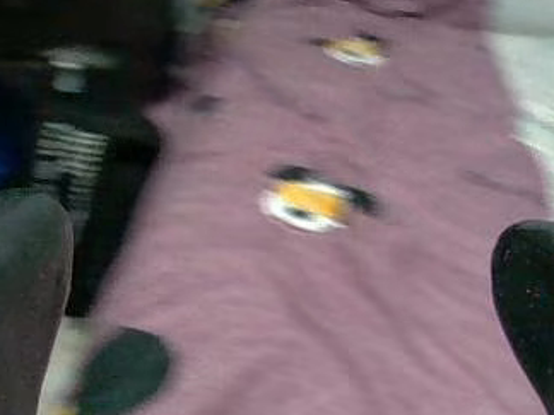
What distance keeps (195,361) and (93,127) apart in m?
0.621

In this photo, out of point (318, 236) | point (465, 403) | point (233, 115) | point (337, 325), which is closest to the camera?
point (465, 403)

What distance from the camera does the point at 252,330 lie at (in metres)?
0.586

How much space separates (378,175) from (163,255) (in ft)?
0.917

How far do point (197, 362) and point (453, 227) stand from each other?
1.057ft

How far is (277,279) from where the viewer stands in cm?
64.8

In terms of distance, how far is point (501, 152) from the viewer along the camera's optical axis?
0.872 metres

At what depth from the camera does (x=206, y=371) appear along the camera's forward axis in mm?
542

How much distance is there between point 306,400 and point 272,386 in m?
0.028

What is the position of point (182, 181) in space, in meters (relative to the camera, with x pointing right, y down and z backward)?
(-0.111, -0.030, -0.806)

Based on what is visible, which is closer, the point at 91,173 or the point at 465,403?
the point at 465,403

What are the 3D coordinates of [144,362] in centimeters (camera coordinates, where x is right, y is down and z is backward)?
(-10.6, 12.4, -55.4)

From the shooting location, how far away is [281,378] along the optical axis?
53.9 cm

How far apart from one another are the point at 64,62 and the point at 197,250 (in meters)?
0.563

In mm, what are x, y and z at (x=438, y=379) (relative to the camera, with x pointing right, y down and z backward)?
(124, 134, -547)

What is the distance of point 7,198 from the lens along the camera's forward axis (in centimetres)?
9.3

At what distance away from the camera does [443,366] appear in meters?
0.558

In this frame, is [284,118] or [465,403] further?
[284,118]

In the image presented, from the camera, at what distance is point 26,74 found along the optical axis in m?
1.108

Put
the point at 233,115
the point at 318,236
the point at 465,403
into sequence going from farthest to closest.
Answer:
the point at 233,115 > the point at 318,236 > the point at 465,403

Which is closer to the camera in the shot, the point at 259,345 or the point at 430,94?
the point at 259,345

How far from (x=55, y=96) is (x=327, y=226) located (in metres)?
0.611

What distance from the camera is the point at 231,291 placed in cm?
63.0
